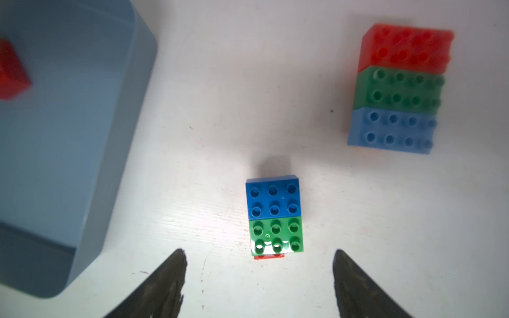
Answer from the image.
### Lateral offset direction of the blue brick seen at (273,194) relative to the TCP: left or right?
right

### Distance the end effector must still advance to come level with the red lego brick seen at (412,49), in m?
0.107 meters

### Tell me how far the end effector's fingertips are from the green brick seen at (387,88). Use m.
0.162 meters

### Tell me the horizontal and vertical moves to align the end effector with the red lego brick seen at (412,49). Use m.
right: 0.128 meters, up: 0.097 meters

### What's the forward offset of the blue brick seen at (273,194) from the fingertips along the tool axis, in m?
0.064 meters

